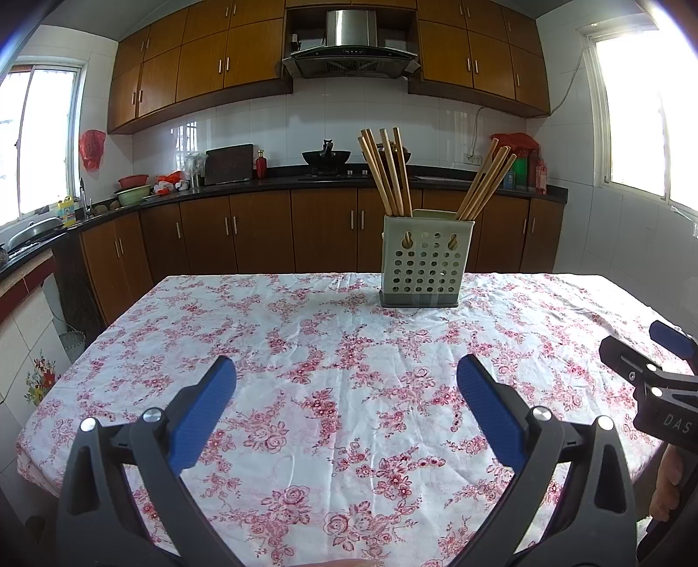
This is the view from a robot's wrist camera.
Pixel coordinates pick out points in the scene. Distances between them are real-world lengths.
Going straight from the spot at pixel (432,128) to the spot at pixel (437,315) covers 1.9 m.
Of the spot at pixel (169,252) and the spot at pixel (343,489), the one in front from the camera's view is the spot at pixel (343,489).
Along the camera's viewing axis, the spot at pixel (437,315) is 0.4 m out.
